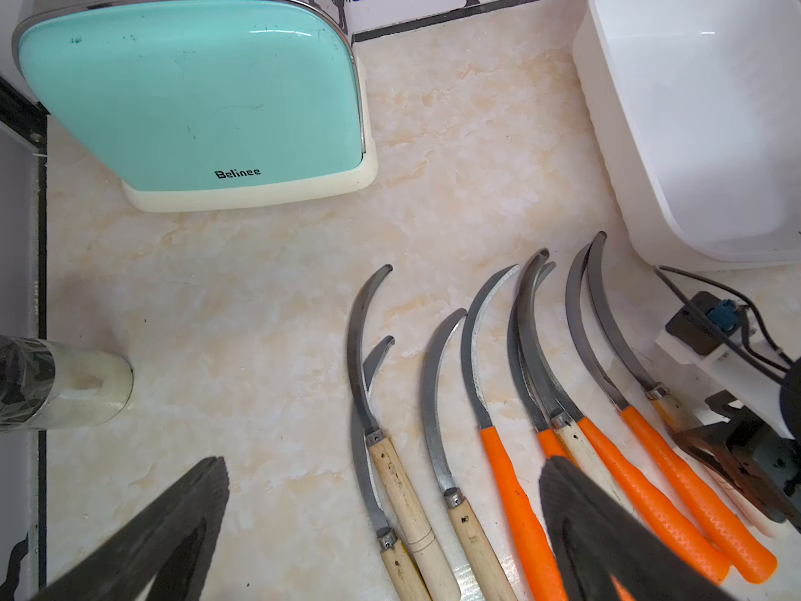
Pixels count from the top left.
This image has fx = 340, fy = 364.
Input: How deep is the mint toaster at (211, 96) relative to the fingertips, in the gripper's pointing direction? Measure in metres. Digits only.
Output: 0.23
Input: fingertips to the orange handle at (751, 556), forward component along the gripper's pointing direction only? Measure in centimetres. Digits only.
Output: 9
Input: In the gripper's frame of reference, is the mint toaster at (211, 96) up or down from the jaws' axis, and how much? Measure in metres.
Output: up: 0.09
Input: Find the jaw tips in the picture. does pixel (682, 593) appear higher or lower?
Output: lower
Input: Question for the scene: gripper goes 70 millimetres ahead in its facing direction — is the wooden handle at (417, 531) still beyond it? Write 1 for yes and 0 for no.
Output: 1
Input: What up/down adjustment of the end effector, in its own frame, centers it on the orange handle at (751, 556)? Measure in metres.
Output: down: 0.22
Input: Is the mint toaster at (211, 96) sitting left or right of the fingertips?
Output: left
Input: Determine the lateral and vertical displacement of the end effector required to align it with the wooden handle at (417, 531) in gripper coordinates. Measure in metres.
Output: right: 0.03, down: 0.20
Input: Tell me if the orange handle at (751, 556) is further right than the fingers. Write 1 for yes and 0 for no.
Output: 1
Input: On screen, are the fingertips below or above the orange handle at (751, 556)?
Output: above
